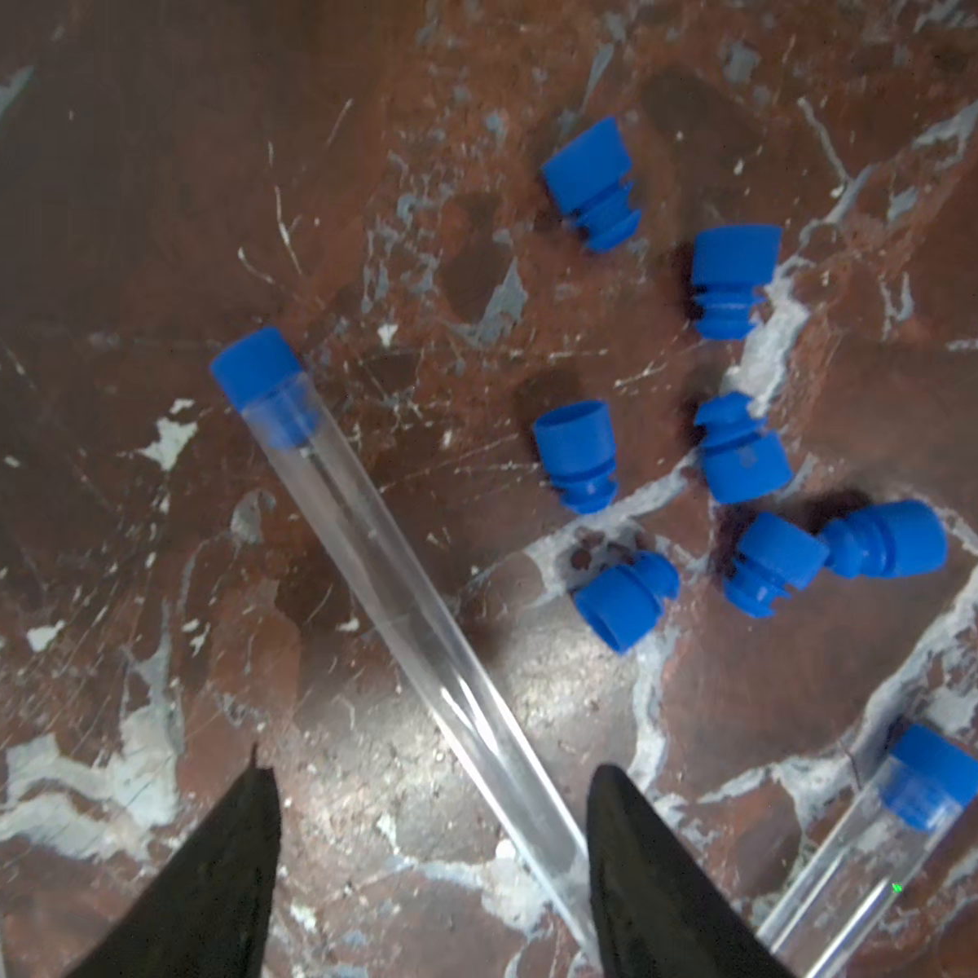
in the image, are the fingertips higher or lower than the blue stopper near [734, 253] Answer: Lower.
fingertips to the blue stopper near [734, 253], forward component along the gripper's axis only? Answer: Approx. 0.055 meters.
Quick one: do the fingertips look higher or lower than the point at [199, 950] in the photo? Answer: Higher.
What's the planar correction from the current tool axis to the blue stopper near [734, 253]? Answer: Right: 0.060 meters / up: 0.078 meters.
